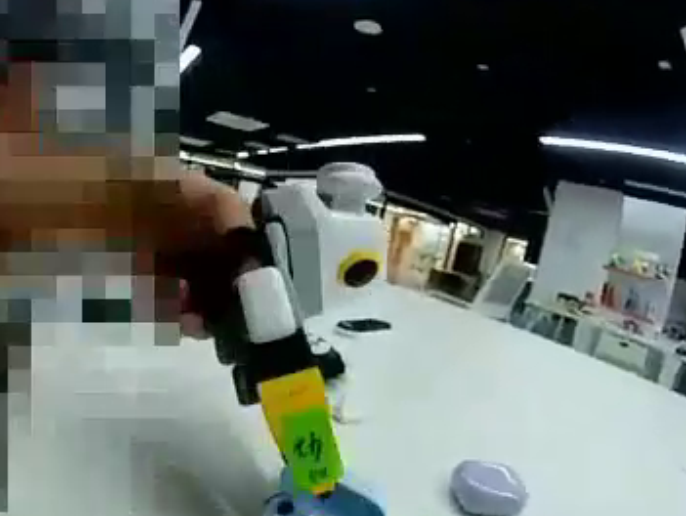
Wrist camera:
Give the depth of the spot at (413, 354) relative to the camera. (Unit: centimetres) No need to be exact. The distance from the camera to the spot at (413, 354) is 58 cm.
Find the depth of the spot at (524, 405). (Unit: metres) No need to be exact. The spot at (524, 405) is at a depth of 0.45 m.
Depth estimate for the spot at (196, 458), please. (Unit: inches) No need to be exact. The depth of the spot at (196, 458) is 9 in.
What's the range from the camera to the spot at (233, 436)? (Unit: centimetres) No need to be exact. In camera coordinates, the spot at (233, 436) has a depth of 26 cm.
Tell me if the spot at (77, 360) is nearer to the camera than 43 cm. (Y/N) Y.
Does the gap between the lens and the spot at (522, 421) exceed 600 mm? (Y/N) N.
